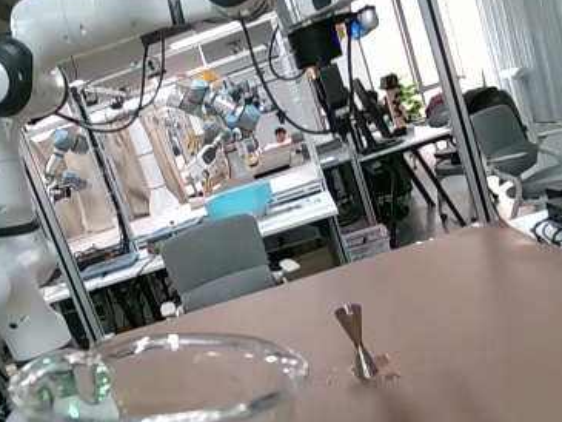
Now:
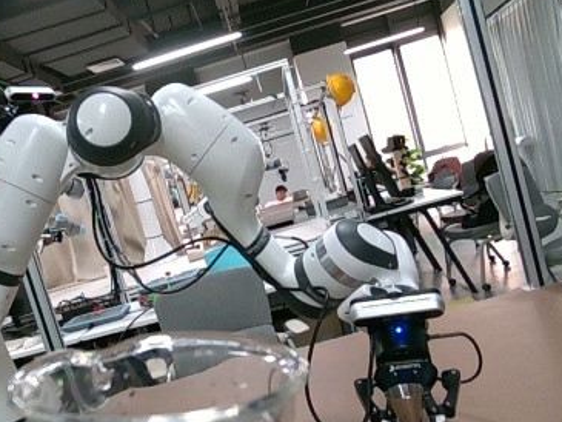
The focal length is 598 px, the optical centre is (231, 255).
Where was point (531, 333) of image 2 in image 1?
[469, 263]
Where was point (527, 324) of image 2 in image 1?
[468, 256]
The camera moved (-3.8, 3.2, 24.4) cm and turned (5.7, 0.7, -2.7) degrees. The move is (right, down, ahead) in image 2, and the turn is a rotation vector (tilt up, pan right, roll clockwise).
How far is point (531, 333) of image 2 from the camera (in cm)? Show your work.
Same point in image 1: (469, 263)
Lens distortion: small
With the camera's turn undone = (469, 263) rotated by (-5.7, -0.7, 2.7) degrees = (460, 334)
Parallax in x = 460 - 531 = -71 px
Pixels from centre = 460 - 231 = 229 px
Depth = (focal length · move right - pixels from centre · move ahead) / parallax = (598 · (-3.8) - 229 · 24.4) / (-71) = (-2272.4 - 5587.6) / (-71) = -7860 / (-71) = 110.7 cm
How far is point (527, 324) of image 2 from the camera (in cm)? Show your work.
Same point in image 1: (468, 256)
Lens distortion: small
With the camera's turn undone = (468, 256) rotated by (-5.7, -0.7, 2.7) degrees = (459, 327)
Parallax in x = 459 - 527 = -68 px
Pixels from centre = 459 - 231 = 228 px
Depth = (focal length · move right - pixels from centre · move ahead) / parallax = (598 · (-3.8) - 228 · 24.4) / (-68) = (-2272.4 - 5563.2) / (-68) = -7835.6 / (-68) = 115.2 cm
